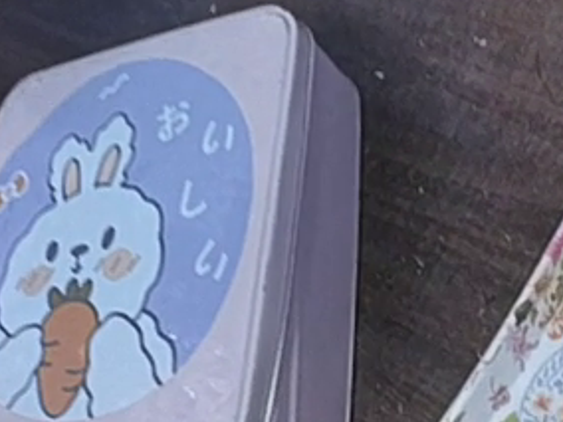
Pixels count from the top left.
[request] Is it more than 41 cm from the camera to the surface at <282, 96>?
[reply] no
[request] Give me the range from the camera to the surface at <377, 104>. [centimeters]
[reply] That's 29.3 cm.
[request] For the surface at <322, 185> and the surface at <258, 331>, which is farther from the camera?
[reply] The surface at <322, 185> is further away.
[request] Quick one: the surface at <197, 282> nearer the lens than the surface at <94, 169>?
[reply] yes
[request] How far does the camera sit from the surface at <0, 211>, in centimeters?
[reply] Looks like 30.5 cm.
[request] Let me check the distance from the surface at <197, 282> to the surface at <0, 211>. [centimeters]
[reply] They're about 12.9 cm apart.
